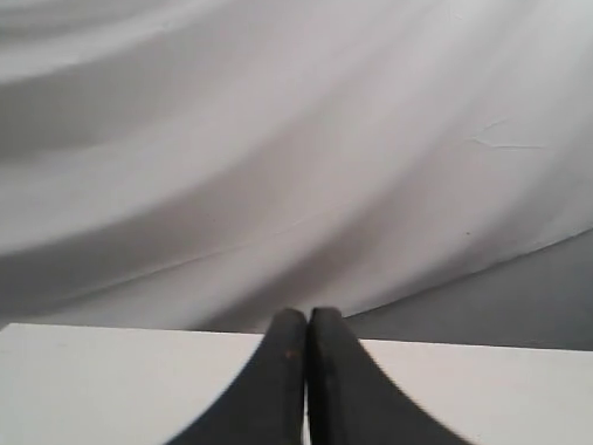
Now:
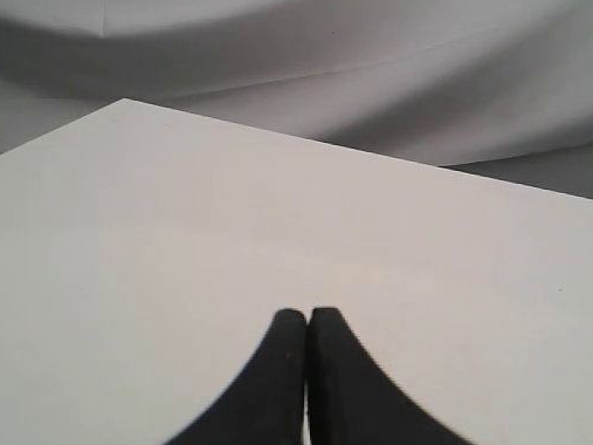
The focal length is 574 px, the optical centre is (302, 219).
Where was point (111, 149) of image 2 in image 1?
[4, 387]
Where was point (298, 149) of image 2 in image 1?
[193, 344]
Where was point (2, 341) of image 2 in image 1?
out of view
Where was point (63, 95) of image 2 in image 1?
out of view
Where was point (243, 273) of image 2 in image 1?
out of view
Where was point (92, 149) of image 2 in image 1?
out of view
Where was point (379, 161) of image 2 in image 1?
hidden
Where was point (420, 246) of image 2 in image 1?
hidden
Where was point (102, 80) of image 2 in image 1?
out of view
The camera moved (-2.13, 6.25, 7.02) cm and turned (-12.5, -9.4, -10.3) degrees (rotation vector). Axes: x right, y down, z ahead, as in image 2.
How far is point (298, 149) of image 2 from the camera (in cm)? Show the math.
Same point in image 1: (193, 344)
Lens distortion: small
Without the rotation = (193, 344) rotated by (12.5, 9.4, 10.3) degrees = (281, 204)
Disparity in y = 204 - 149 = 55 px
Pixels from centre = 204 - 219 = -15 px
Depth = (focal length * move down - pixels from centre * move ahead) / disparity = (574 * 6.25 - (-15) * 7.02) / 55 = (3587.5 - (-105.3)) / 55 = 3692.8 / 55 = 67.1 cm
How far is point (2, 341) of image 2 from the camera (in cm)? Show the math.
Same point in image 1: out of view, so can't triangulate
Depth by eye ~ 37.0 cm
